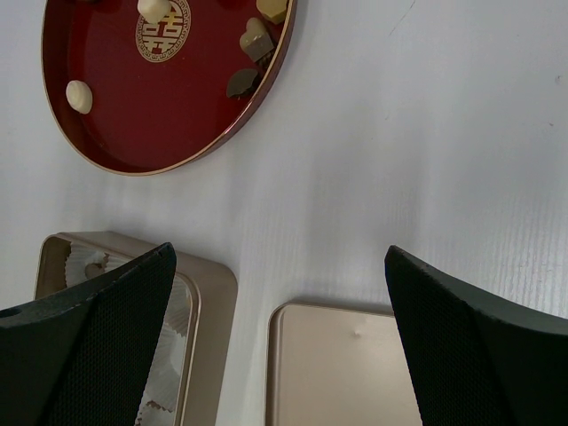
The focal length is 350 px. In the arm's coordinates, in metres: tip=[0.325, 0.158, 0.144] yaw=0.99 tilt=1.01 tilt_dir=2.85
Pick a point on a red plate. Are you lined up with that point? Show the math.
Red plate: at (162, 111)
Where the gripper would land if it went straight down: (350, 247)
Offset right in the picture ≈ -0.180 m
Offset up in the picture ≈ 0.129 m
Picture right, in the arm's axes = (cos(yaw), sin(yaw)) = (cos(0.99), sin(0.99)) = (0.549, 0.836)
Picture up, in the arm's axes = (-sin(yaw), cos(yaw)) = (-0.836, 0.549)
Move = offset right × picture right + offset up × picture up = -0.180 × (0.549, 0.836) + 0.129 × (-0.836, 0.549) = (-0.207, -0.080) m
Target = tip + move = (0.325, 0.158) + (-0.207, -0.080) = (0.118, 0.078) m
Length of the move = √((-0.207)² + (-0.080)²) = 0.222 m
Lined up (within 0.02 m)? 0.222 ≥ 0.02, so no
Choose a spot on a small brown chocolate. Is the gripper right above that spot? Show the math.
Small brown chocolate: at (245, 80)
Where the gripper would land if it went straight down: (350, 247)
Offset right in the picture ≈ -0.082 m
Offset up in the picture ≈ 0.138 m
Picture right, in the arm's axes = (cos(yaw), sin(yaw)) = (cos(0.99), sin(0.99)) = (0.549, 0.836)
Picture up, in the arm's axes = (-sin(yaw), cos(yaw)) = (-0.836, 0.549)
Move = offset right × picture right + offset up × picture up = -0.082 × (0.549, 0.836) + 0.138 × (-0.836, 0.549) = (-0.160, 0.007) m
Target = tip + move = (0.325, 0.158) + (-0.160, 0.007) = (0.165, 0.165) m
Length of the move = √((-0.160)² + 0.007²) = 0.160 m
Lined up (within 0.02 m)? 0.160 ≥ 0.02, so no
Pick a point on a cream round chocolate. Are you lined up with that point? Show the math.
Cream round chocolate: at (80, 95)
Where the gripper would land if it went straight down: (350, 247)
Offset right in the picture ≈ -0.286 m
Offset up in the picture ≈ 0.159 m
Picture right, in the arm's axes = (cos(yaw), sin(yaw)) = (cos(0.99), sin(0.99)) = (0.549, 0.836)
Picture up, in the arm's axes = (-sin(yaw), cos(yaw)) = (-0.836, 0.549)
Move = offset right × picture right + offset up × picture up = -0.286 × (0.549, 0.836) + 0.159 × (-0.836, 0.549) = (-0.290, -0.152) m
Target = tip + move = (0.325, 0.158) + (-0.290, -0.152) = (0.035, 0.006) m
Length of the move = √((-0.290)² + (-0.152)²) = 0.327 m
Lined up (within 0.02 m)? 0.327 ≥ 0.02, so no
